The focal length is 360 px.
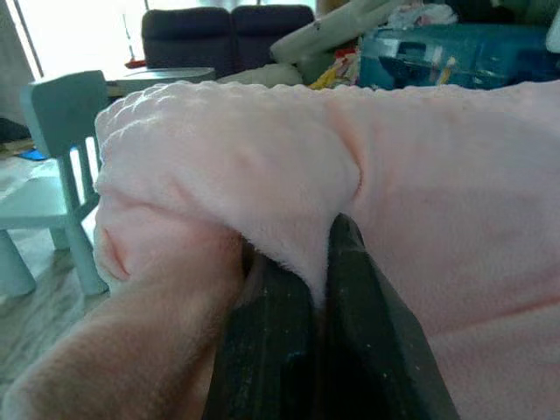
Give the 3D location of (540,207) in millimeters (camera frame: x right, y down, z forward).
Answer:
(78, 0, 108)

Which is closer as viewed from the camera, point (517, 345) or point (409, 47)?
point (517, 345)

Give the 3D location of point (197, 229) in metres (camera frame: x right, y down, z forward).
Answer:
(-0.021, 0.005, 0.086)

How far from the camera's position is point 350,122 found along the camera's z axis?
0.387 feet

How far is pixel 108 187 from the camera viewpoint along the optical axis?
102mm

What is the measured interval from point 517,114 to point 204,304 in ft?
0.477

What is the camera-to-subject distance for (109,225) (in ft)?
0.335

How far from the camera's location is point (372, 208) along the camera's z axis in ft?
0.336

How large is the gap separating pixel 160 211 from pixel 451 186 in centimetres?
8.7

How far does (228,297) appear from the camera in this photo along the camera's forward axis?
3.03 inches

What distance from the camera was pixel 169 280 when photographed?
2.94 inches

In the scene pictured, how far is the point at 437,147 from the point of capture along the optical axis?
0.392ft

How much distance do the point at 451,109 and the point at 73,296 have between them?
1.244m

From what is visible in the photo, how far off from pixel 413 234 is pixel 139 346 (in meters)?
0.079

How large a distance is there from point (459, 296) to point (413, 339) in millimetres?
43

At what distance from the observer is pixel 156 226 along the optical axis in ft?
0.299

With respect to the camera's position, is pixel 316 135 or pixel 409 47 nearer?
pixel 316 135

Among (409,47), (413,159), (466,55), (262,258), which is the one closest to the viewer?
(262,258)

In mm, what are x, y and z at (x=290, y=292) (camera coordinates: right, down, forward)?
(1, 15, 62)

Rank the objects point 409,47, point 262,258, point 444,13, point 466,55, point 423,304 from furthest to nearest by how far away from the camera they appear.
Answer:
1. point 444,13
2. point 409,47
3. point 466,55
4. point 423,304
5. point 262,258

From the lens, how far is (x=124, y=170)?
98 mm

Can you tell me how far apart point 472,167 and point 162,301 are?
0.102 m
